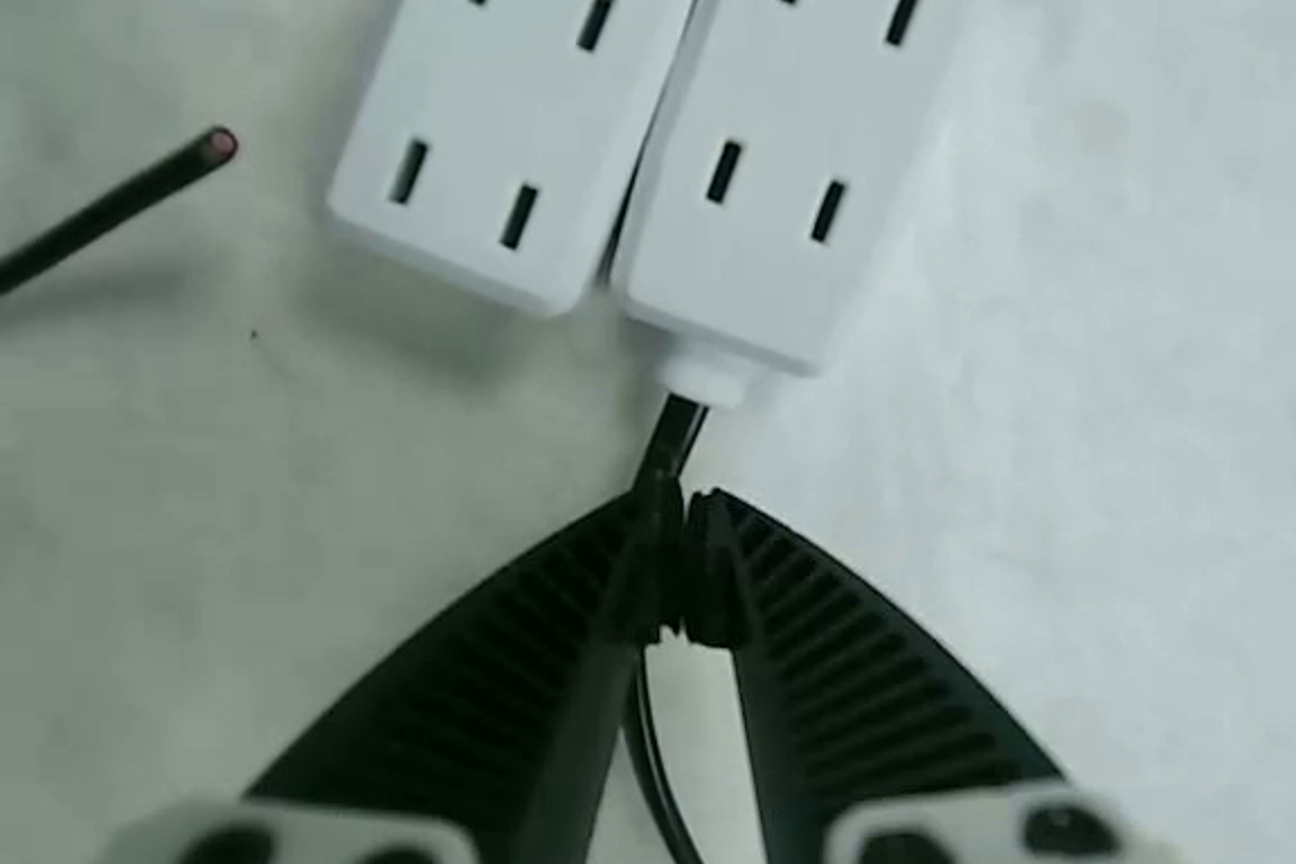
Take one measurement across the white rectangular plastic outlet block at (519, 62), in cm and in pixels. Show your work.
Actual span ≈ 2.8 cm
Endpoints: (398, 16), (652, 113)
Span in the image = √((652 − 398)² + (113 − 16)²) = 272 px
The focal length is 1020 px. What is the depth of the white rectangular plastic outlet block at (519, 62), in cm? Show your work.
Depth = focal length × actual span / span in the image = 1020 × 2.8 / 272 = 10.5 cm
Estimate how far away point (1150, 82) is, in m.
0.130
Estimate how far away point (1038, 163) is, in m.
0.132
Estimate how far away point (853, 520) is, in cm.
13.7
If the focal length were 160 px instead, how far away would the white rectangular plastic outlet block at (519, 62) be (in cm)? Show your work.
Depth = focal length × actual span / span in the image = 160 × 2.8 / 272 = 1.6 cm
